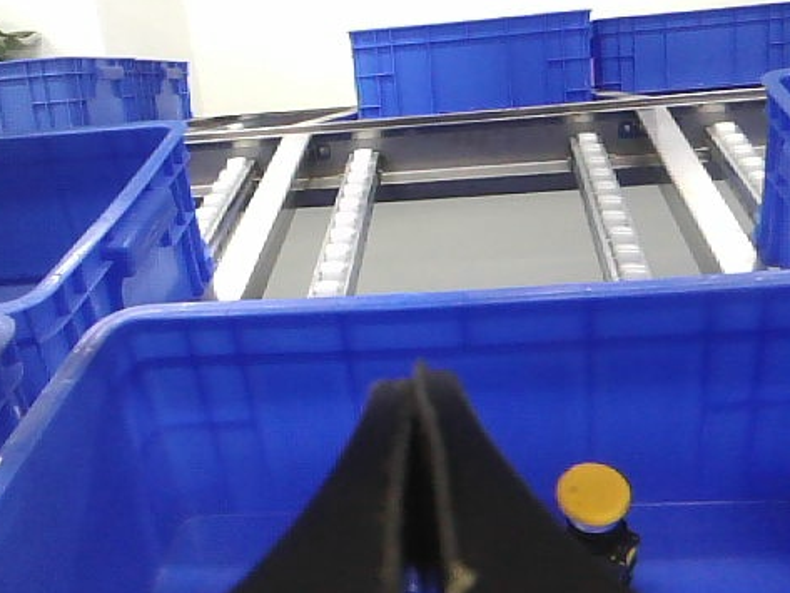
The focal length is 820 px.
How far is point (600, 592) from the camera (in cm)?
6.6
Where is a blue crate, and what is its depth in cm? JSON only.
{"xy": [528, 60], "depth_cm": 150.1}
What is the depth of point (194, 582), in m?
0.51
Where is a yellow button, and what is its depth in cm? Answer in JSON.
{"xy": [592, 490], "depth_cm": 43.7}
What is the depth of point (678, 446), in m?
0.49
